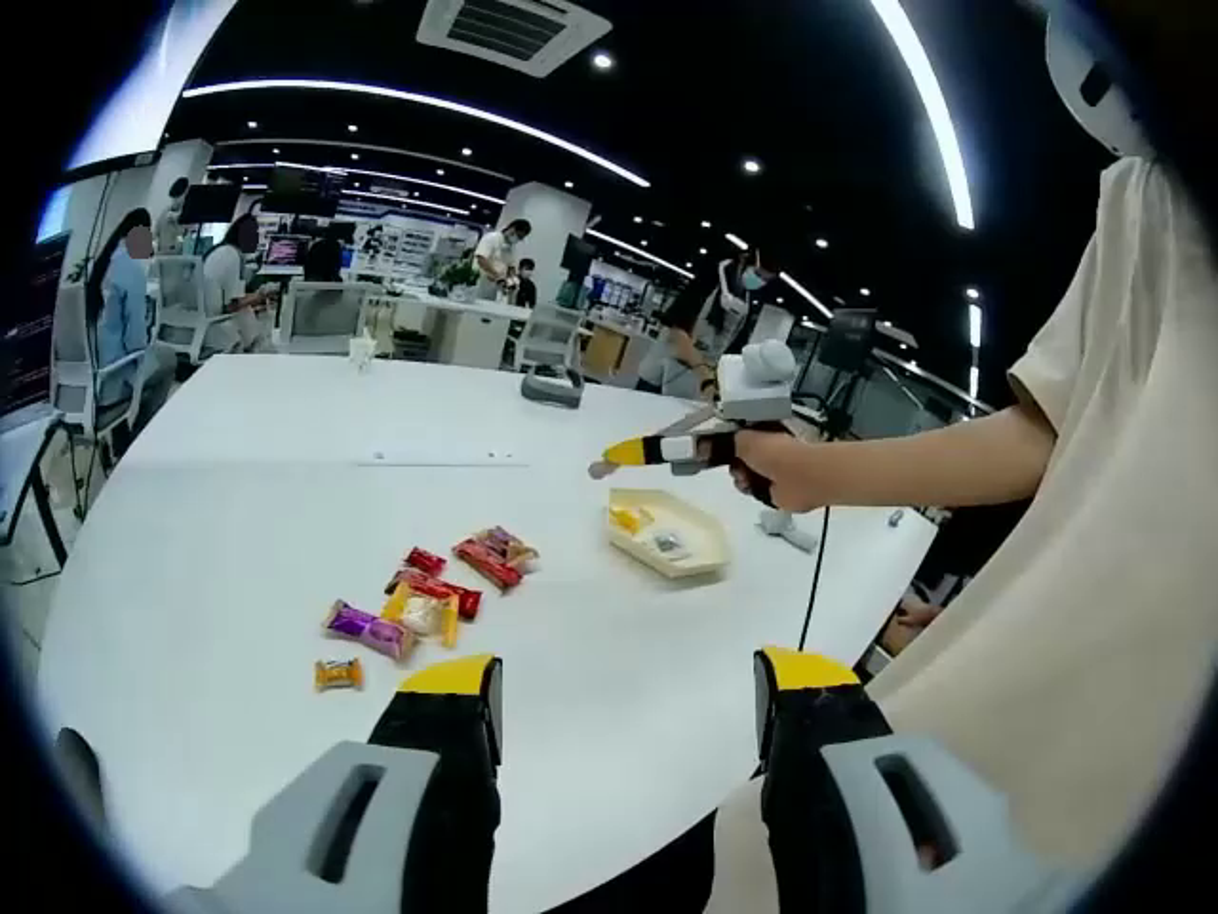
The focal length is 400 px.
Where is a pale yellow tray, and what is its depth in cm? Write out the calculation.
Position in the image: (705, 537)
Edge pixels: (609, 502), (725, 565)
Apparent size = √((725 − 609)² + (565 − 502)²) = 132 px
Actual size ≈ 20.2 cm
Depth = focal length × actual size ÷ apparent size = 400 × 20.2 ÷ 132 = 61.2 cm
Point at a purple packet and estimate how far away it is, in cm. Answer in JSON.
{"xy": [391, 638], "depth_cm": 27.3}
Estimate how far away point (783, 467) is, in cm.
33.4
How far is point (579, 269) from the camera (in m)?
3.761
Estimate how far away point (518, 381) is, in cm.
115.7
